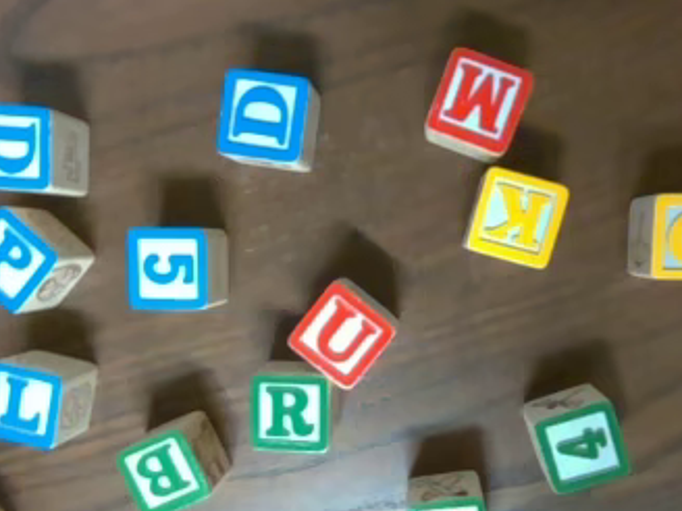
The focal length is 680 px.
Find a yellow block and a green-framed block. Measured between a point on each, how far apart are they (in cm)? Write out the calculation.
Yellow block: pixel (522, 202), depth ≈ 24.0 cm
Green-framed block: pixel (572, 426), depth ≈ 25.1 cm
Difference across the image ≈ 8.4 cm
Depth difference = 25.1 - 24.0 = 1.1 cm
Distance = √(difference across the image² + depth difference²) = √(8.4² + 1.1²) = 8.5 cm
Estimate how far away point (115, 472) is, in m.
0.297
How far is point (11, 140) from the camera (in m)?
0.248
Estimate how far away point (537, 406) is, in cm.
27.2
